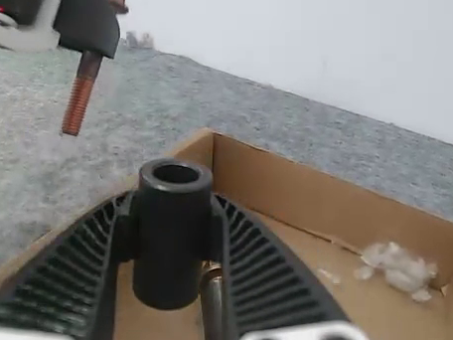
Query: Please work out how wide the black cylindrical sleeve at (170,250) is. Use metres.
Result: 0.019 m
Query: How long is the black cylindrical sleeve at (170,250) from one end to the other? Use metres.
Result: 0.040 m
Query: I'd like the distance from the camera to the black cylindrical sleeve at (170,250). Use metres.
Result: 0.112 m
